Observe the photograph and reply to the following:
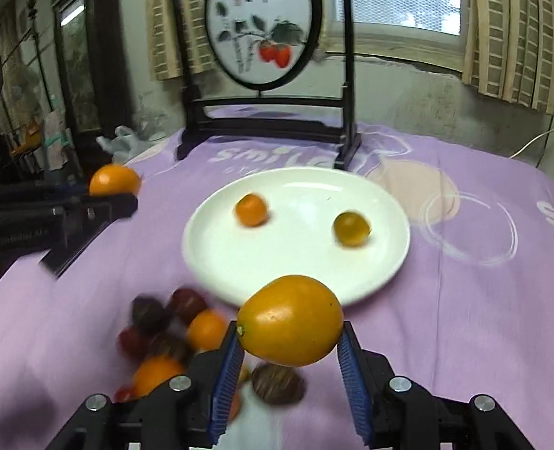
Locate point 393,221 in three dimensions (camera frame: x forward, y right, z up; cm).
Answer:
(32.9, 13.8, 0.6)

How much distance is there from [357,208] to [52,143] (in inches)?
77.21

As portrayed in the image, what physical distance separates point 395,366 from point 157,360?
20.0 centimetres

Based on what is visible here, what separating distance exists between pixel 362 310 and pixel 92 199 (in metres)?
0.24

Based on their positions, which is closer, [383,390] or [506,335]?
[383,390]

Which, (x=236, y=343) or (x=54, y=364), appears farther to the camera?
(x=54, y=364)

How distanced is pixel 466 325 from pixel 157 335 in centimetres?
29.8

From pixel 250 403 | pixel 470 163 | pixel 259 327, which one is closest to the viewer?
pixel 259 327

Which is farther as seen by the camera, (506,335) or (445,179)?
(445,179)

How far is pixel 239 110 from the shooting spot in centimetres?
73.5

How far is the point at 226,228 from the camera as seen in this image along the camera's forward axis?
1.223 feet

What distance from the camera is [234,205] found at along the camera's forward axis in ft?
1.32

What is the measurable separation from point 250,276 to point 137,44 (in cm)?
161.9

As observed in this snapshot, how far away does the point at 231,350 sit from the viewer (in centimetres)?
9.1

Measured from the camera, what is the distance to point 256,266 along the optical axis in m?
0.32

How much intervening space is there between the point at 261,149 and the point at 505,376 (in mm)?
531

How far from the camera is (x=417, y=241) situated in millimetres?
324

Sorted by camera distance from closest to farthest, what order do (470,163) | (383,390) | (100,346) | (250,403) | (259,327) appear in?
(383,390), (259,327), (250,403), (100,346), (470,163)

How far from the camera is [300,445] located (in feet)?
0.56

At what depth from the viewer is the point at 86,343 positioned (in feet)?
0.84

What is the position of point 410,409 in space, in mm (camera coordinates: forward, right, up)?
(55, 33, -45)

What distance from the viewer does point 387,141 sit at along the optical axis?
53.6 cm

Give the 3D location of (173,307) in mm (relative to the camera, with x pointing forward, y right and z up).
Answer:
(256, -100, -76)
